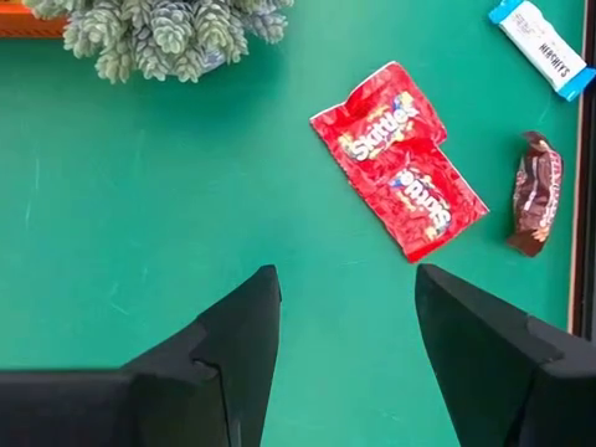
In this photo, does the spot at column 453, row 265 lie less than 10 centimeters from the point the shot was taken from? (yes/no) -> No.
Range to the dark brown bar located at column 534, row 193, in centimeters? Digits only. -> 29.3
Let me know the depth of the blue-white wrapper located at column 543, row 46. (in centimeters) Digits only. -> 31.0
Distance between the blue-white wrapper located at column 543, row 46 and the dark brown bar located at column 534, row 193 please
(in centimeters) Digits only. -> 12.0
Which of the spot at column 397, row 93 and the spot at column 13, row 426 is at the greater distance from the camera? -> spot at column 397, row 93
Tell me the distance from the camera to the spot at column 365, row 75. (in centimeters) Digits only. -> 31.2
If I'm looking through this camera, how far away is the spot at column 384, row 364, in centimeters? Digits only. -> 30.1
